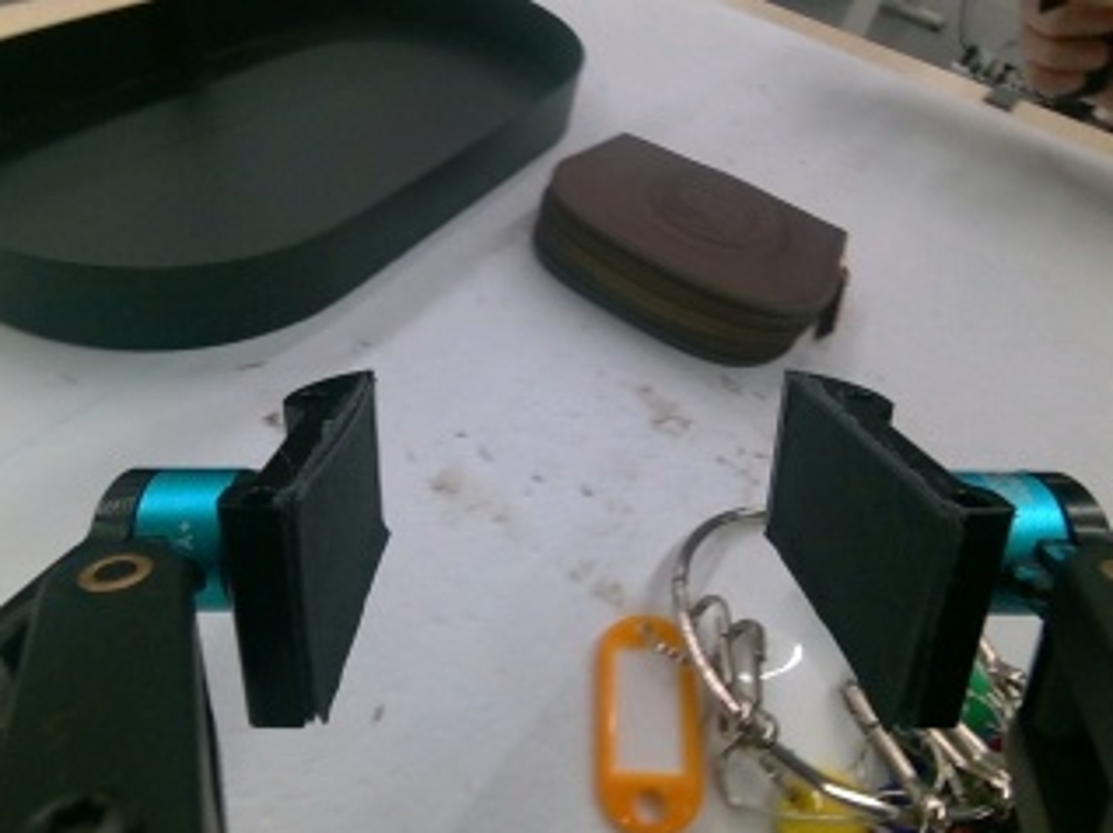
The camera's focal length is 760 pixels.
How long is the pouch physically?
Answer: 11.8 cm
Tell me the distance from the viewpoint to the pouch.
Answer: 25.6 cm
